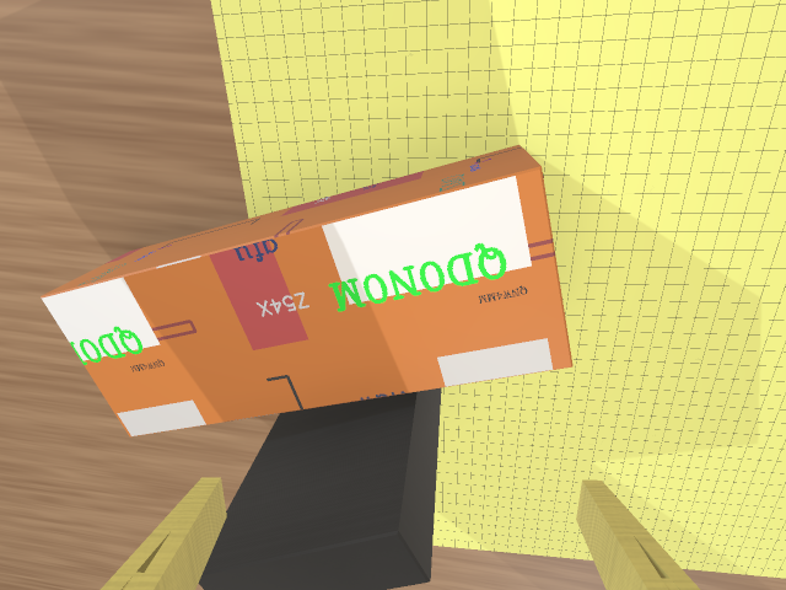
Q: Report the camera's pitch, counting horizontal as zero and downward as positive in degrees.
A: around 64°
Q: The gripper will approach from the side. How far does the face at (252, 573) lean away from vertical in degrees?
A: around 90°
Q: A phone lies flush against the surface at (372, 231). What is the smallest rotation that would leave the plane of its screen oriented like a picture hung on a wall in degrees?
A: around 90°
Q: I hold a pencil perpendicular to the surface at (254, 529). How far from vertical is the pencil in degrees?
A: around 90°
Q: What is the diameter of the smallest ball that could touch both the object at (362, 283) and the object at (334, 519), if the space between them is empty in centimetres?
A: around 1.2cm
